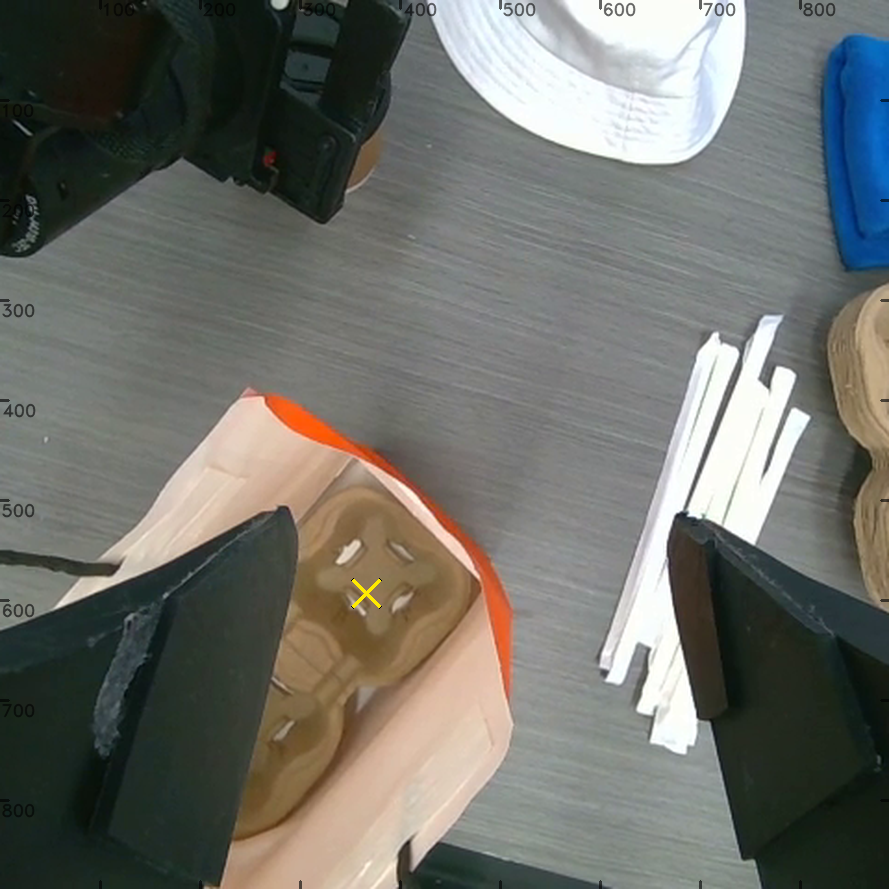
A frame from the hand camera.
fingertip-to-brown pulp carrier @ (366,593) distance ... 333 millimeters
